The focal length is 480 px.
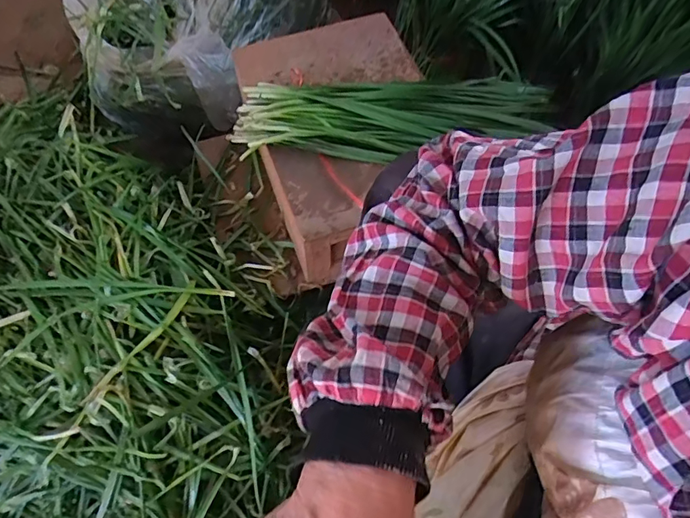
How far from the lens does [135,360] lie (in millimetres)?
632

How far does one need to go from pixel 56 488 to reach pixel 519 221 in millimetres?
690

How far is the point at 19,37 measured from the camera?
107.2 cm

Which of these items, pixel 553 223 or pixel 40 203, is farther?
pixel 40 203

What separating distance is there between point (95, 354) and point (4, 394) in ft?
0.539

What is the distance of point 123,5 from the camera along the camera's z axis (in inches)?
31.14

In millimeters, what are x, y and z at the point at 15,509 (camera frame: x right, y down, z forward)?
(-452, 343, 655)

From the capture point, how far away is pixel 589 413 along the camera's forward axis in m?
0.275

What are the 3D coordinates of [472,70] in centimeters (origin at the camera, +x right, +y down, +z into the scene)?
(25.4, -37.5, 95.9)

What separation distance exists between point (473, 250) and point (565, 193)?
0.203 feet

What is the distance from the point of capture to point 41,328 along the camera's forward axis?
2.107 ft

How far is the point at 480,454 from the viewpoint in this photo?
38.5 centimetres

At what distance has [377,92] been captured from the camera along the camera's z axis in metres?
0.668

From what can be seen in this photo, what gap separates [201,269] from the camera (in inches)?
27.13

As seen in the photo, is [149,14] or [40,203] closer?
[40,203]

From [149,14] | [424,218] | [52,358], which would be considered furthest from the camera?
[149,14]

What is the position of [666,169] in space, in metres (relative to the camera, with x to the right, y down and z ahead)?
(0.145, -0.040, 0.219)

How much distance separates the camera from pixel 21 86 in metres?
1.024

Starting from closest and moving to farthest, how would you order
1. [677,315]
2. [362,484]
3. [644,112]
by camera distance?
1. [677,315]
2. [362,484]
3. [644,112]

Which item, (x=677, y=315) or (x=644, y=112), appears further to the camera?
(x=644, y=112)

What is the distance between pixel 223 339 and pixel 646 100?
1.897 feet

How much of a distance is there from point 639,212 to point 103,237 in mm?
667

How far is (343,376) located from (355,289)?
0.233ft
